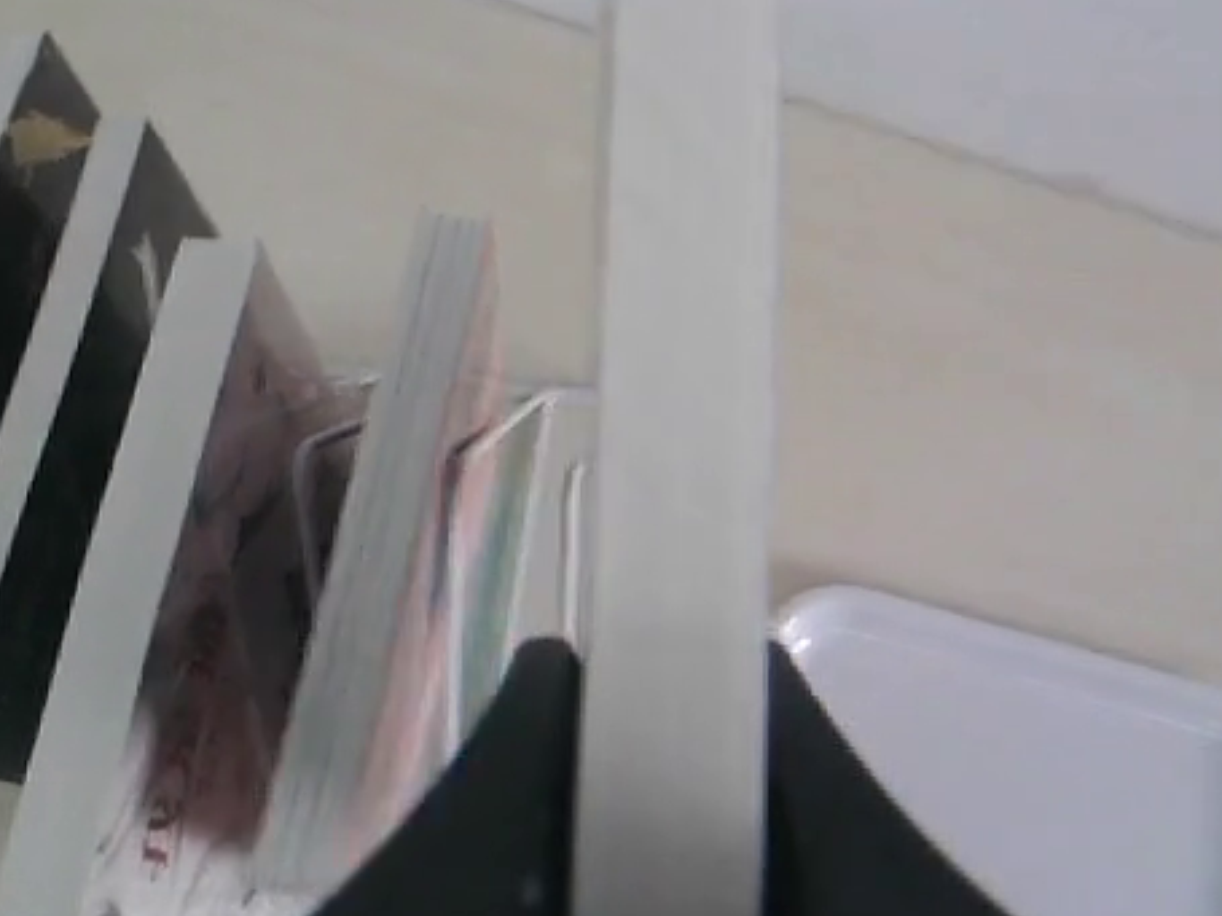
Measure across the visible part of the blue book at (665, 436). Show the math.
Actual span ≈ 1.2 cm
Opposite edges: (600, 435), (774, 440)
Apparent span = √((774 − 600)² + (440 − 435)²) = 174 px
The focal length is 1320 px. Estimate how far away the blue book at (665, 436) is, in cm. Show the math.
Distance from the camera = focal length × actual span / apparent span = 1320 × 1.2 / 174 = 9.1 cm
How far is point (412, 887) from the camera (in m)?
0.077
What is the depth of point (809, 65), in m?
0.553
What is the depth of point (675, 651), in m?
0.084
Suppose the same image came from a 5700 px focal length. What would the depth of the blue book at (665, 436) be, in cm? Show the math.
Distance from the camera = focal length × actual span / apparent span = 5700 × 1.2 / 174 = 39.3 cm
